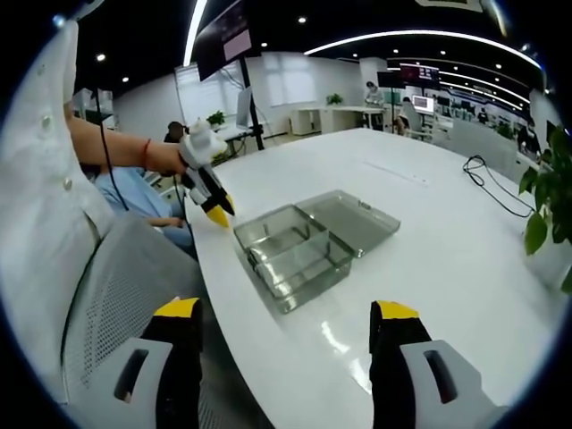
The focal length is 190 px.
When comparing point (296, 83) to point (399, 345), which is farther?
point (296, 83)

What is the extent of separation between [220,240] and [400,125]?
4188 mm

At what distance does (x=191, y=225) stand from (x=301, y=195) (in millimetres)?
281

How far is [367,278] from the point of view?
0.787ft

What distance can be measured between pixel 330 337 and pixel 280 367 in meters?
0.067

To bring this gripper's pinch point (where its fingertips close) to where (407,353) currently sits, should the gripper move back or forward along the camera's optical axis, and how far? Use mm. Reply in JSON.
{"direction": "back", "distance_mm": 55}

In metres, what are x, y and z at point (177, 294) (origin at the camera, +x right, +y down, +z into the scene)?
(-0.159, 0.110, 0.227)

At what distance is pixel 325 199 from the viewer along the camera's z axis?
373 mm

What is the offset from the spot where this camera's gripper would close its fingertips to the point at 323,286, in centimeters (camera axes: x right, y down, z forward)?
(4.3, 2.3, 9.9)

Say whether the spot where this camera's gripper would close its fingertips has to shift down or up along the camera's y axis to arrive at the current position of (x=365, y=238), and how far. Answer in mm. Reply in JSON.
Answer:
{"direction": "up", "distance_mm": 32}

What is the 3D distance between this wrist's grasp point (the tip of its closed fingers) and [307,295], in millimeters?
97

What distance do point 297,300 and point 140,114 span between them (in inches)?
223.33

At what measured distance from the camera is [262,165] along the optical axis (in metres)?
0.700

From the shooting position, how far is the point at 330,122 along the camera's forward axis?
3531 mm

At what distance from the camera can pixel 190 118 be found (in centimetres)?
397.9

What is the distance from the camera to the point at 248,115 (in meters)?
0.860

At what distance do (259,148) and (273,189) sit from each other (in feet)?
2.273

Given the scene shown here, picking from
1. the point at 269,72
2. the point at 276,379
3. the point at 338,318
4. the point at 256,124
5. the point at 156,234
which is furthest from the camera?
the point at 269,72

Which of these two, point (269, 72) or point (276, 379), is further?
point (269, 72)

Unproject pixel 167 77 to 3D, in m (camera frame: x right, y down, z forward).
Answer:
(-3.130, -3.729, 3.166)

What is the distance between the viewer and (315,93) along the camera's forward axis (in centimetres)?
475.8

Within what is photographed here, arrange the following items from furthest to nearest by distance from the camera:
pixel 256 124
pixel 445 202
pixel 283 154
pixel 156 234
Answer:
pixel 256 124, pixel 283 154, pixel 445 202, pixel 156 234

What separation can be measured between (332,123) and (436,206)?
375.0cm

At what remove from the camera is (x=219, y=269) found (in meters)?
0.295

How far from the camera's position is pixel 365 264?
10.21 inches

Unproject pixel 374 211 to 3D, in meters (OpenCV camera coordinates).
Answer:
(0.158, -0.014, 0.317)

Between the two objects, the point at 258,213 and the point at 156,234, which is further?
the point at 258,213
